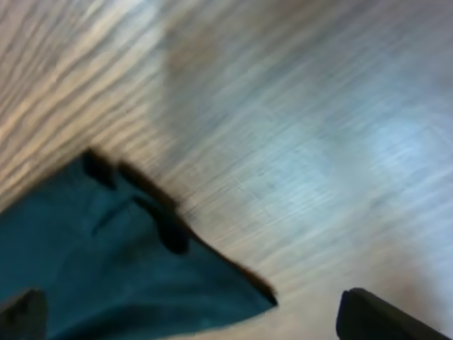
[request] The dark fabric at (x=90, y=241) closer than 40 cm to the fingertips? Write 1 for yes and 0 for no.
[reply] 1
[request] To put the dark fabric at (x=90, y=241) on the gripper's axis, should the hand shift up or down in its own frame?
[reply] down
